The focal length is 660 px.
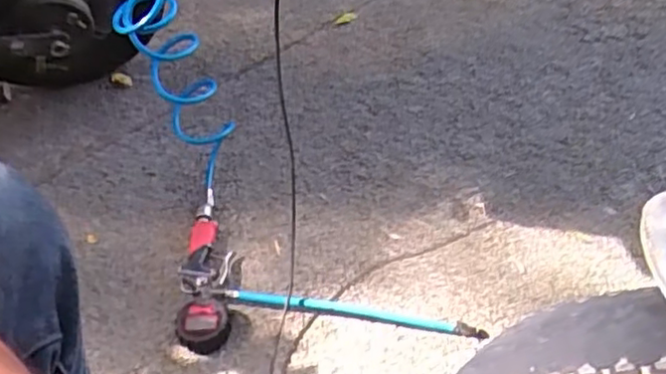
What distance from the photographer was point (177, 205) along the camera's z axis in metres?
1.046

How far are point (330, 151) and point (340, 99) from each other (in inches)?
5.24

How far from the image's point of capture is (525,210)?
1.003m

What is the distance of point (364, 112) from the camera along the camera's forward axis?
118.0cm

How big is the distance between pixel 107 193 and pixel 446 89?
620 millimetres

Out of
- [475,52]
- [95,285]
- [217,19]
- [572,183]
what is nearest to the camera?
[95,285]

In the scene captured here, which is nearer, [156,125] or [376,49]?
[156,125]

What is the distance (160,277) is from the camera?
3.095 ft

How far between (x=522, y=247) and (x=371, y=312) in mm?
244

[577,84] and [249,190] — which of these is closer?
[249,190]

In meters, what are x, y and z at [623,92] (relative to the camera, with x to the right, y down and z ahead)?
(0.515, -0.168, 1.175)

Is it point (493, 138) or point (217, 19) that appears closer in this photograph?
point (493, 138)

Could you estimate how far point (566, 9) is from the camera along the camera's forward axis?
1394 mm

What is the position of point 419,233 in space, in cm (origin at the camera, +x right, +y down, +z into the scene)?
(12.9, 6.9, 98.5)

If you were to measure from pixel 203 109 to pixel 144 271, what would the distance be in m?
0.348

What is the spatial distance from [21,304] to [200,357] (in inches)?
20.74

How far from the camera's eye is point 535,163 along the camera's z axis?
1.068 m

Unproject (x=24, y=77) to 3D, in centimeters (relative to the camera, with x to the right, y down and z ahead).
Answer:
(-53.2, -18.9, 114.3)

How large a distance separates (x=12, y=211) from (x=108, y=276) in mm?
632

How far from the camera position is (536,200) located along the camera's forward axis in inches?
39.99

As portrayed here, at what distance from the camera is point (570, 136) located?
110.3 centimetres

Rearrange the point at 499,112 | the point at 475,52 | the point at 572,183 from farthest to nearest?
the point at 475,52, the point at 499,112, the point at 572,183

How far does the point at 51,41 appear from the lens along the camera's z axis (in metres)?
1.046
